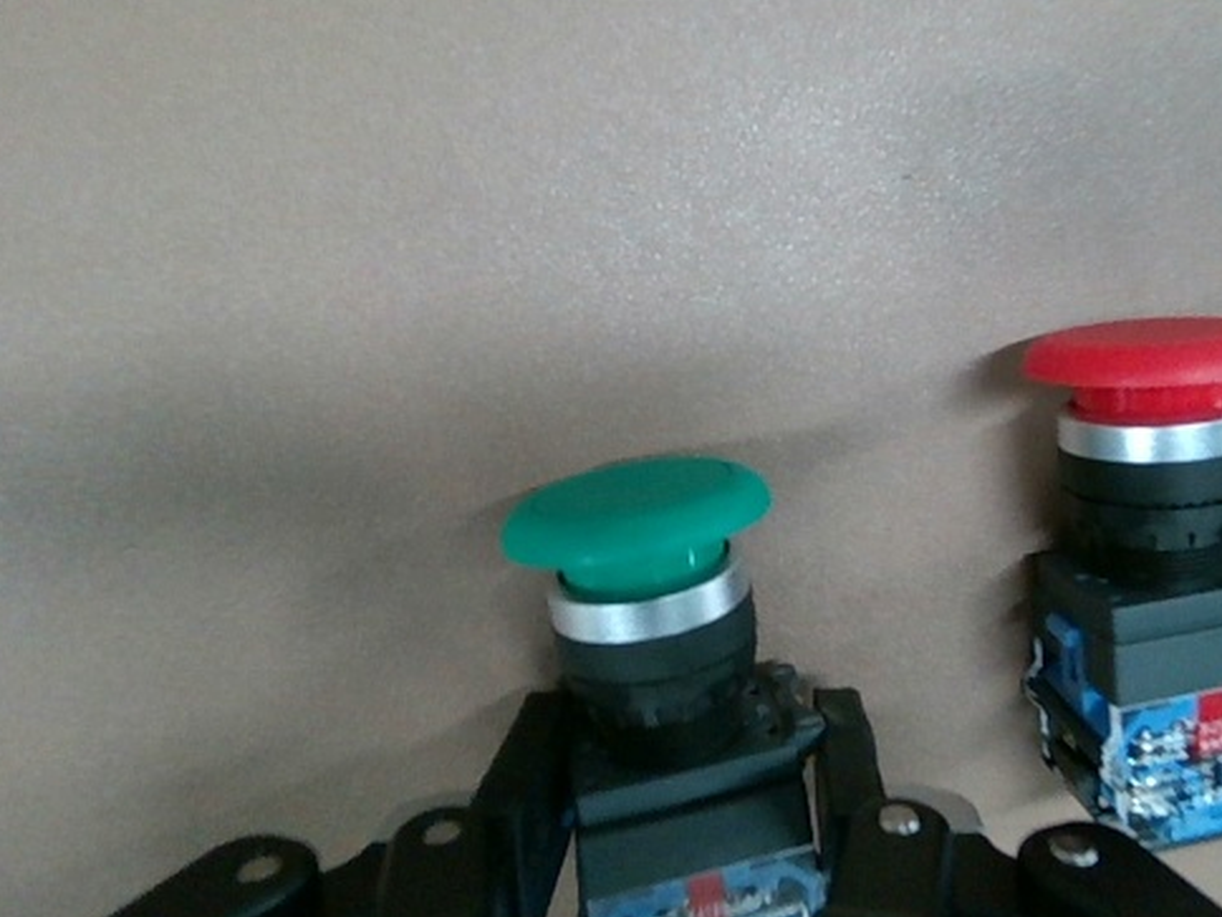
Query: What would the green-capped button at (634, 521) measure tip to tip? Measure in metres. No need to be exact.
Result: about 0.04m
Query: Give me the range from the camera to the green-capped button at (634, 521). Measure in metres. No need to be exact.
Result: about 0.13m
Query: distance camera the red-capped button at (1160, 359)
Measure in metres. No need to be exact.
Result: about 0.14m
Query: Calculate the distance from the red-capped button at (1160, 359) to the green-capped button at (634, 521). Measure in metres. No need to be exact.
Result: about 0.08m
